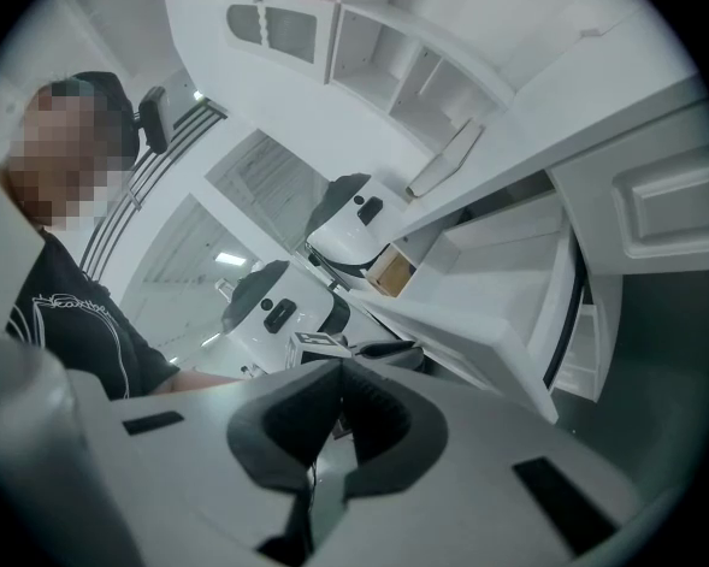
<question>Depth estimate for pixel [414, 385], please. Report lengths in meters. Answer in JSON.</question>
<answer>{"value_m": 0.08}</answer>
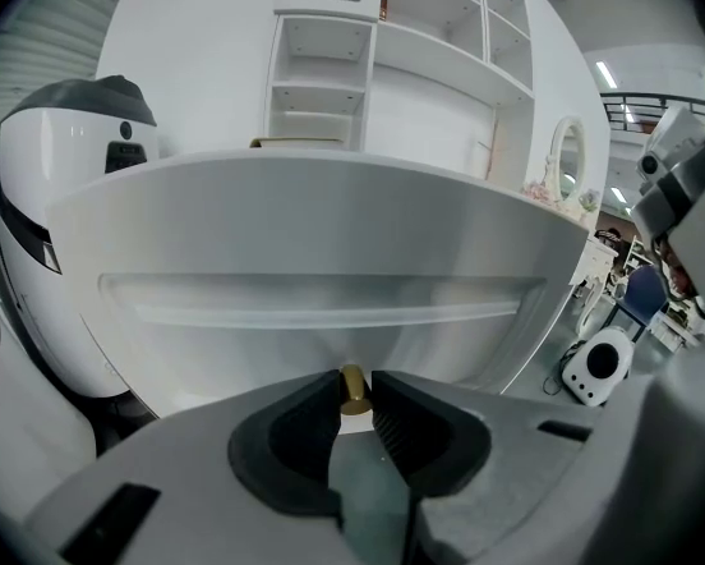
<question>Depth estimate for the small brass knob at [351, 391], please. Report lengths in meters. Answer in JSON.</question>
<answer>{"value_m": 0.10}</answer>
